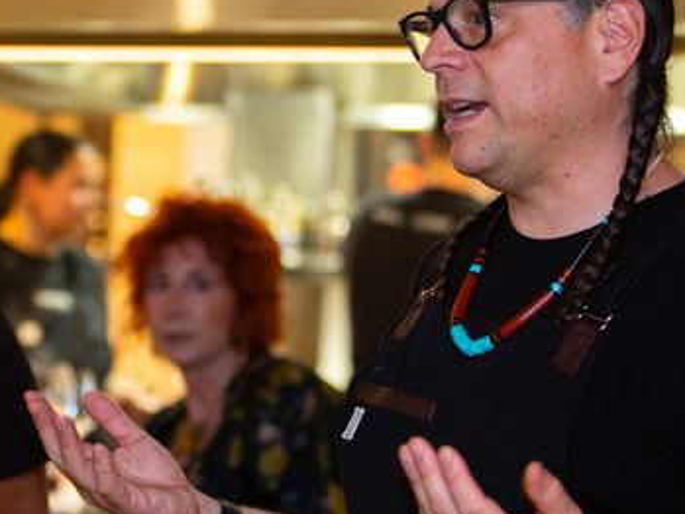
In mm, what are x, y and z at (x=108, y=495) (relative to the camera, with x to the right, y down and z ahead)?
(-209, 214, 1754)

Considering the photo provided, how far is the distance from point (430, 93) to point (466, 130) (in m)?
6.14

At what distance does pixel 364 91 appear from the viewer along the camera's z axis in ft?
27.6

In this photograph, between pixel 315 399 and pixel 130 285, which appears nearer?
pixel 315 399

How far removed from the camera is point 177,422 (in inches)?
141

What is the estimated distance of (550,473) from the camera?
1.49 meters

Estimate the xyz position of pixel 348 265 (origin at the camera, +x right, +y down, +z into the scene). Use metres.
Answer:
(0.02, 0.03, 5.64)

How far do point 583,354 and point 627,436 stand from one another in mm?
75

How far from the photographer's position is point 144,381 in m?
7.46

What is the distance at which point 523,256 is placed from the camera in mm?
1772

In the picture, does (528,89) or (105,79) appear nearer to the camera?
(528,89)

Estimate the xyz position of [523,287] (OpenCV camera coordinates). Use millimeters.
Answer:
(159, 27, 1749)

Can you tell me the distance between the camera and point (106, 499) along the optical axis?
176 centimetres

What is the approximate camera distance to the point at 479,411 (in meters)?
1.68

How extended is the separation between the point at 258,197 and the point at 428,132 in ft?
8.77

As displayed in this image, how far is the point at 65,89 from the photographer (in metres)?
7.78

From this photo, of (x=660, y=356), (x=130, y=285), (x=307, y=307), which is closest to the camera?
(x=660, y=356)

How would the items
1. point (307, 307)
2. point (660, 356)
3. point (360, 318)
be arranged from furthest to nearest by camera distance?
point (307, 307), point (360, 318), point (660, 356)

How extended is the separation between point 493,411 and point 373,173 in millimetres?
6753

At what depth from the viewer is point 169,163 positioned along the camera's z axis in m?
9.02

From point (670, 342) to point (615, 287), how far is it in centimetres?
7

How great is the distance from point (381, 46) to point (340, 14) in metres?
1.26
